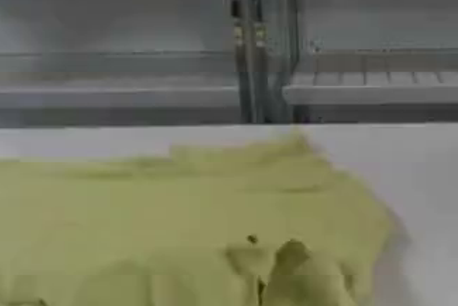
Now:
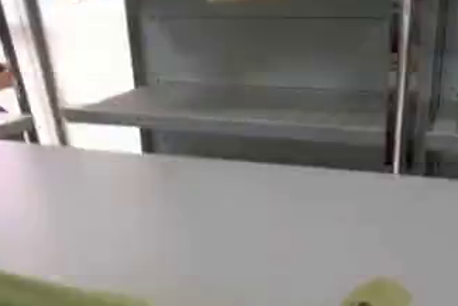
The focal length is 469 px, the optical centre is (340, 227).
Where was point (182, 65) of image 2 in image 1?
[11, 34]
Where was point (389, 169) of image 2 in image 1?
[249, 127]
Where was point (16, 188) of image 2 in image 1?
out of view
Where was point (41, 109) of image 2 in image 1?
out of view
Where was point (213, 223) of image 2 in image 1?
[39, 191]
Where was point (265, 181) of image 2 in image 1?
[101, 145]
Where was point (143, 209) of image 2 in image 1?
out of view
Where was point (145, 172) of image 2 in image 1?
out of view
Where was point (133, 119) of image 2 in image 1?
out of view
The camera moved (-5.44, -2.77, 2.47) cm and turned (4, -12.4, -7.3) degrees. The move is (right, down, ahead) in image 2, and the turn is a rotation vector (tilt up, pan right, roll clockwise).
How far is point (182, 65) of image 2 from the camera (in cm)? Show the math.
Match in image 1: (11, 34)
Lens distortion: too large to triangulate
Depth ≈ 152.2 cm
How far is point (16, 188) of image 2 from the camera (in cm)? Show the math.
Match in image 1: out of view, so can't triangulate
Depth ≈ 56.5 cm
